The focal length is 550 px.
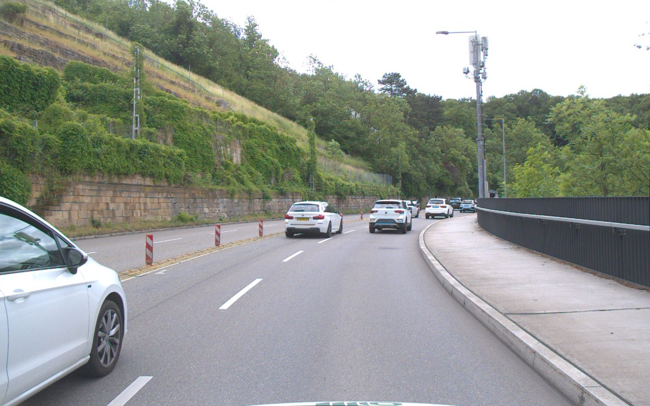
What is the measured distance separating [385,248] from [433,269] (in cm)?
547

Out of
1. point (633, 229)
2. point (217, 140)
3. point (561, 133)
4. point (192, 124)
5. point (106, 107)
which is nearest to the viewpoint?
point (633, 229)

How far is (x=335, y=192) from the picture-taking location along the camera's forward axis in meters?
56.4

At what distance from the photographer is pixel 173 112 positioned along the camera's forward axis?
1342 inches

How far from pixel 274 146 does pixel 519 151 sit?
30339mm

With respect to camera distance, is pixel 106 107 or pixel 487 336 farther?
pixel 106 107

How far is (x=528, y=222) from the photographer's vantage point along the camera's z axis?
1436cm

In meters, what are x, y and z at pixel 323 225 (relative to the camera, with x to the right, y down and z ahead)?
(-0.25, 0.99, 21.65)

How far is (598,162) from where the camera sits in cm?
1367

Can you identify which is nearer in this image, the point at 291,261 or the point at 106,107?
the point at 291,261

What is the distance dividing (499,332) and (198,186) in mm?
28694

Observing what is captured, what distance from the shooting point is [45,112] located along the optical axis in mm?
23720

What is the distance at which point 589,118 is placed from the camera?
15.1 metres

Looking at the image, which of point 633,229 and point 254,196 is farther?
point 254,196

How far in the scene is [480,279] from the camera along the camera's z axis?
9.58 metres

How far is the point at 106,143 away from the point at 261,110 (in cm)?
5646

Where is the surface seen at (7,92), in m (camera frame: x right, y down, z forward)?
(-13.05, -4.15, 22.12)

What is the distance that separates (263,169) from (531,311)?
3804 cm

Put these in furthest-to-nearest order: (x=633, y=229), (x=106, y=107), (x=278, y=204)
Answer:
(x=278, y=204) → (x=106, y=107) → (x=633, y=229)

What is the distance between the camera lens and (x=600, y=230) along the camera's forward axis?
976 centimetres

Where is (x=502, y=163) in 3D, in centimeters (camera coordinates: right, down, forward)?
(2412, -477, 7670)

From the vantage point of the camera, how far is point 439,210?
44.1 m

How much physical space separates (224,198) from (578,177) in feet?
82.9
